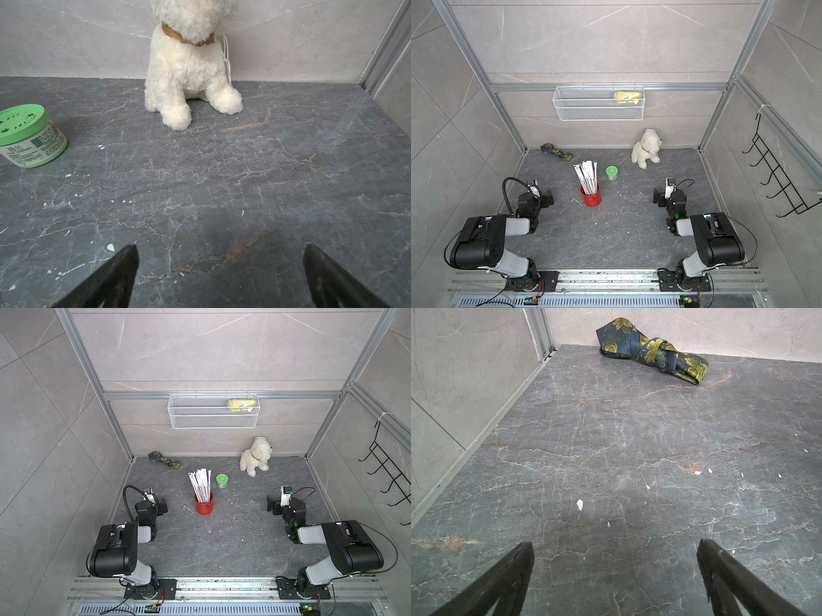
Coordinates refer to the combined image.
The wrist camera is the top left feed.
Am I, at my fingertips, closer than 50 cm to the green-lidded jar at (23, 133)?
Yes.
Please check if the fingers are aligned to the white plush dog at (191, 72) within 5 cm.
No.
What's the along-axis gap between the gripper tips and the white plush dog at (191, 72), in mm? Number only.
203
